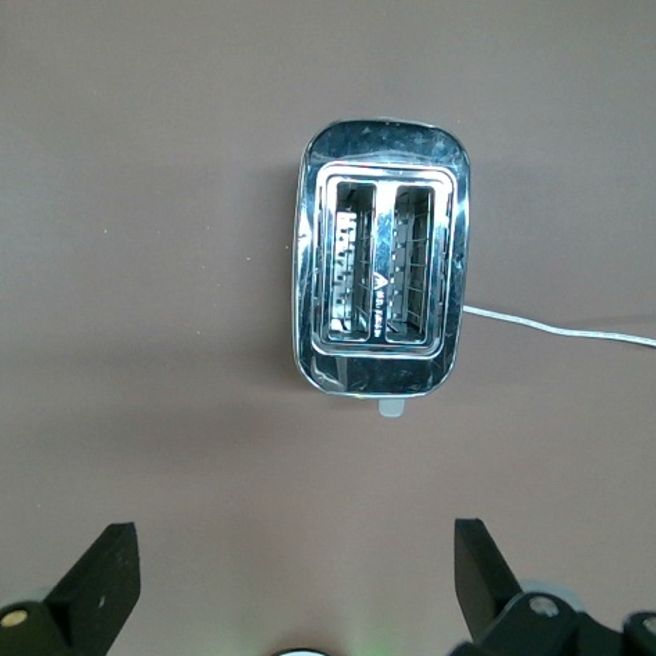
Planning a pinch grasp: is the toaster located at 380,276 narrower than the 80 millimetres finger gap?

no

